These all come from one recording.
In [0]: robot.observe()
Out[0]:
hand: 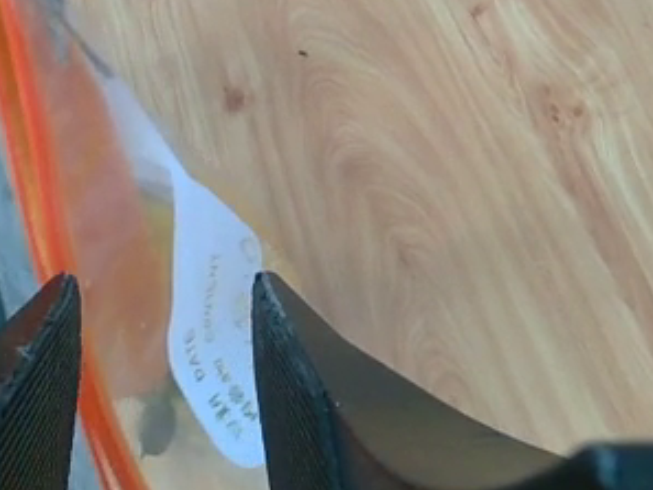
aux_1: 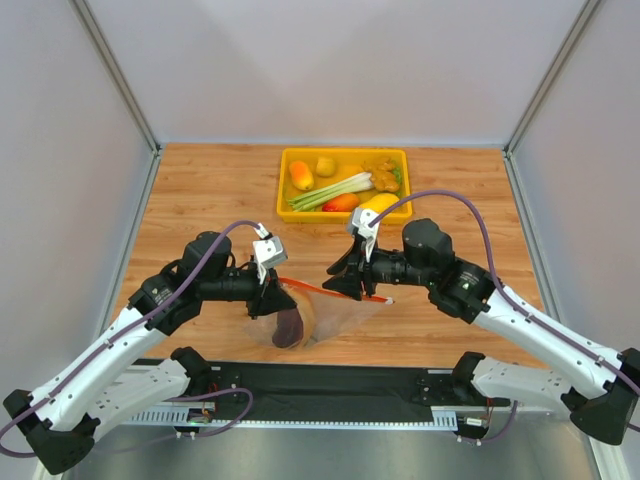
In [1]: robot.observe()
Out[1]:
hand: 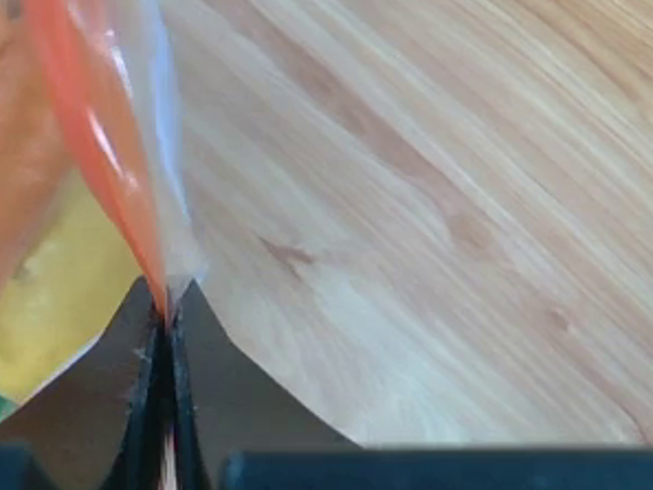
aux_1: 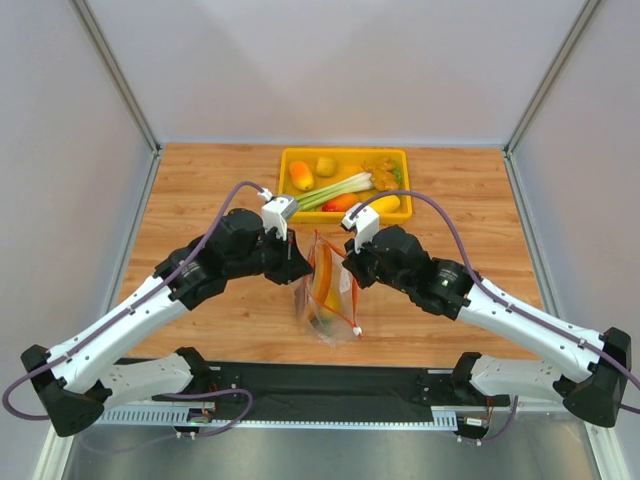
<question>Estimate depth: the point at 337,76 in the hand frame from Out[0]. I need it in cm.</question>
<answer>47.0 centimeters</answer>
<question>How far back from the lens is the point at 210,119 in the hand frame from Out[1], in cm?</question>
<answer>35.9 centimeters</answer>
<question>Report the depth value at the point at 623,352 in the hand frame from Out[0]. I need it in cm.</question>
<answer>41.1 centimeters</answer>
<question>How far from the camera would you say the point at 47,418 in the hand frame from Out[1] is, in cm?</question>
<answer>8.2 centimeters</answer>
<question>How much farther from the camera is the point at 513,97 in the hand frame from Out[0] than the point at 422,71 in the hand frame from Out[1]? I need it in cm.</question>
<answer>8.7 centimeters</answer>
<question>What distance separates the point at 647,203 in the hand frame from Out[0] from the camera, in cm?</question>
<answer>43.5 centimeters</answer>
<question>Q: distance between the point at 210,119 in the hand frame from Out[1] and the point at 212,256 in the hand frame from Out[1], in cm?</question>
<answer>5.8 centimeters</answer>
